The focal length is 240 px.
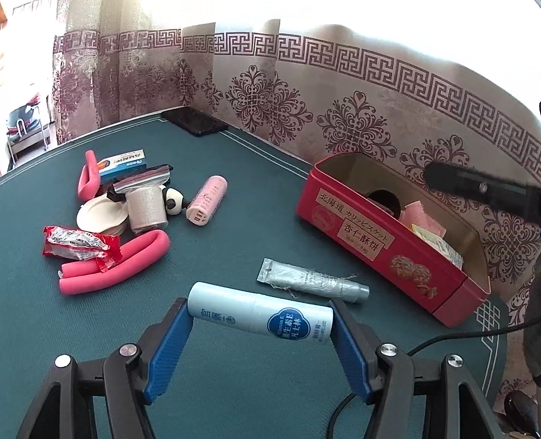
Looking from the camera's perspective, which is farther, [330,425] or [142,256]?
[142,256]

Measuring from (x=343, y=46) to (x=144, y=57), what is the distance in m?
0.433

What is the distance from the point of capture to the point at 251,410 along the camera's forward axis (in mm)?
130

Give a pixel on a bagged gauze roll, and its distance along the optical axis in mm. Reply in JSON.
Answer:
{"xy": [147, 208], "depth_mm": 215}

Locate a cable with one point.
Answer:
(437, 339)

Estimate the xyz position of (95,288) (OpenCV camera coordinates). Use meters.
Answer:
(-0.154, 0.058, 0.166)

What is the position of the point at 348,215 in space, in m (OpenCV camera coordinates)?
(0.080, -0.004, 0.240)

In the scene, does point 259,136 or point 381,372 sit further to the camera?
point 259,136

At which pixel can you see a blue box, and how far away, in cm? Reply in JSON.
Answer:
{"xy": [125, 163], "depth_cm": 29.4}

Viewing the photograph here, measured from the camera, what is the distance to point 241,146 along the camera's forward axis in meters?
0.423

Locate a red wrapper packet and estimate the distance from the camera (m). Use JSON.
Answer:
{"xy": [78, 243], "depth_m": 0.169}

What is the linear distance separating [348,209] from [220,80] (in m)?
0.394

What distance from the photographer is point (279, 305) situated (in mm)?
104

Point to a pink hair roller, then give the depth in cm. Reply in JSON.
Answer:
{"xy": [208, 201], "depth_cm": 25.8}

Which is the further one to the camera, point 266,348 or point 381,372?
point 266,348

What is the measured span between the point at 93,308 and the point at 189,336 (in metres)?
0.093

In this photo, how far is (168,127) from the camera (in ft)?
1.464

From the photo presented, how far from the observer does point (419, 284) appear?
0.679 feet

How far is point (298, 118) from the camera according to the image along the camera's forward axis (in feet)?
1.305

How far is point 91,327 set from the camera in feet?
0.481

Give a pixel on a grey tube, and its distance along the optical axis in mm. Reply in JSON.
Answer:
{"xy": [310, 282], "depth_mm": 215}

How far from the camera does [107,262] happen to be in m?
0.181

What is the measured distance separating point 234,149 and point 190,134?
101 mm
